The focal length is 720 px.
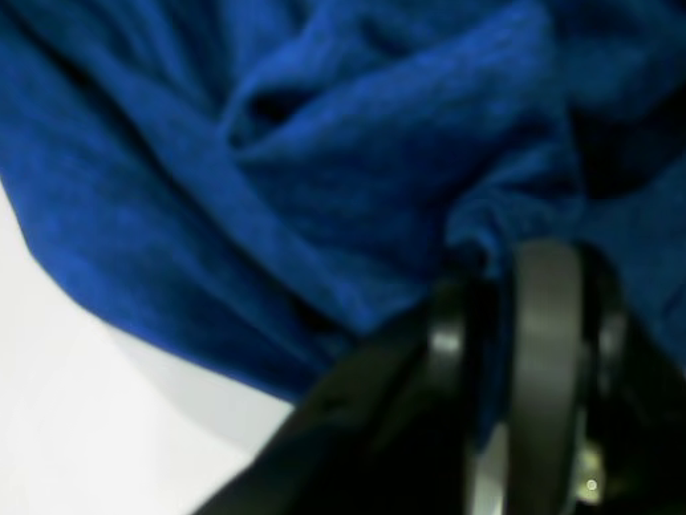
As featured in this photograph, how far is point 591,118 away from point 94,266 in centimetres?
9.9

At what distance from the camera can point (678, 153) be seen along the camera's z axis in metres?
0.15

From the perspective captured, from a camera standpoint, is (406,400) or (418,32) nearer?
(406,400)

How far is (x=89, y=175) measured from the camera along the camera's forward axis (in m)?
0.15

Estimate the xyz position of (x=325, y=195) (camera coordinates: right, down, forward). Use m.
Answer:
(-0.002, -0.011, 0.139)

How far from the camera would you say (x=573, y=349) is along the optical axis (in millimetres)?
89

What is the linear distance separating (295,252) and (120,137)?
44 mm

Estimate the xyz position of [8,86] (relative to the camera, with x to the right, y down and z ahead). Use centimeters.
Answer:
(-6.1, -3.1, 16.1)

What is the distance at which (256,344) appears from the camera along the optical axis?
0.487 feet

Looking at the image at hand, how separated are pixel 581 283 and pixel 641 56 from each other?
66 mm

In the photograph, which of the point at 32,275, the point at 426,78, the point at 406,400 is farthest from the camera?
the point at 32,275

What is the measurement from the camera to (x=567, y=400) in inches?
3.49

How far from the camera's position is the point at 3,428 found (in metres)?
0.17

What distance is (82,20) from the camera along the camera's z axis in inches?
6.36

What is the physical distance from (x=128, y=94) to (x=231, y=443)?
73mm

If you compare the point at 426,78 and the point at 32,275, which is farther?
the point at 32,275

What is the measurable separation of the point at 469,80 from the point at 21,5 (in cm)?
8.8

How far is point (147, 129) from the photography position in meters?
0.16

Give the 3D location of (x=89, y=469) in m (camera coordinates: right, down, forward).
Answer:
(-0.052, 0.045, 0.166)

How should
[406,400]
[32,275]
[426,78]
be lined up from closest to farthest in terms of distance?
1. [406,400]
2. [426,78]
3. [32,275]

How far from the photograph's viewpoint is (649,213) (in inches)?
5.71
